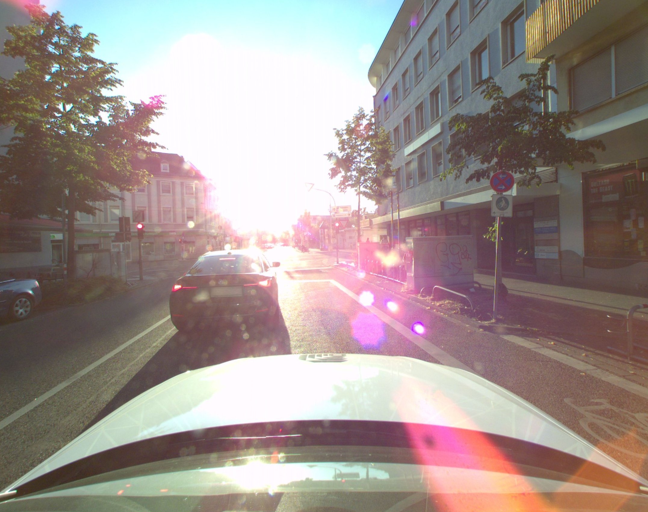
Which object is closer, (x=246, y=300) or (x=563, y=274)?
(x=246, y=300)

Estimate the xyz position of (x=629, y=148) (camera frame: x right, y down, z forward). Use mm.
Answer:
(7787, -2722, 7503)

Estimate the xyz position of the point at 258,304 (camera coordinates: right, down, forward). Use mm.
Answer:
(-1062, 764, 4724)

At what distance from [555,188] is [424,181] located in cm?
885

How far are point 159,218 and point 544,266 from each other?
1604 inches

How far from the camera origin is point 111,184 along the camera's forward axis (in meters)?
10.4

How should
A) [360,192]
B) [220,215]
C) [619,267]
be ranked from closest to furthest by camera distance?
[619,267] → [360,192] → [220,215]

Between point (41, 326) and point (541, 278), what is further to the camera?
point (541, 278)

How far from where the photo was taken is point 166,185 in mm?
38452

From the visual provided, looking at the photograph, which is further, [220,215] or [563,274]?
[220,215]

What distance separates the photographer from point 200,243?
40.8 meters

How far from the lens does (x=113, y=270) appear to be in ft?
39.6

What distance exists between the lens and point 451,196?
15182 millimetres

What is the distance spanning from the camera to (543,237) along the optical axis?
10.0m

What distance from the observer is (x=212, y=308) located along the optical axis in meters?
4.60

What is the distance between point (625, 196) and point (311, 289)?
29.6 feet

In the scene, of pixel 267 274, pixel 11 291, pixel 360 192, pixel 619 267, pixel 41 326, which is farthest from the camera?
pixel 360 192

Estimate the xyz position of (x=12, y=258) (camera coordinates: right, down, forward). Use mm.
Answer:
(-12764, 91, 11721)

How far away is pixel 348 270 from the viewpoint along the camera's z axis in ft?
53.9

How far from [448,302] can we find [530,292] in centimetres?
277

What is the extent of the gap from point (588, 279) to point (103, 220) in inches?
1715

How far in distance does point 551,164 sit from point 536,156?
0.50 meters

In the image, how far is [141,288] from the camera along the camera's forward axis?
12.5m
